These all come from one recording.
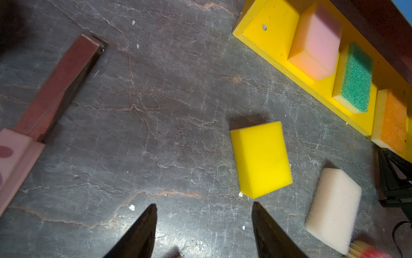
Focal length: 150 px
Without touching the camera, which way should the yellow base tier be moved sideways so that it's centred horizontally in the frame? left
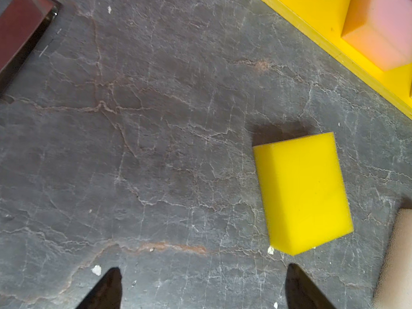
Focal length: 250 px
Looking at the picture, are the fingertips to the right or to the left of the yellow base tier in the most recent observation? left
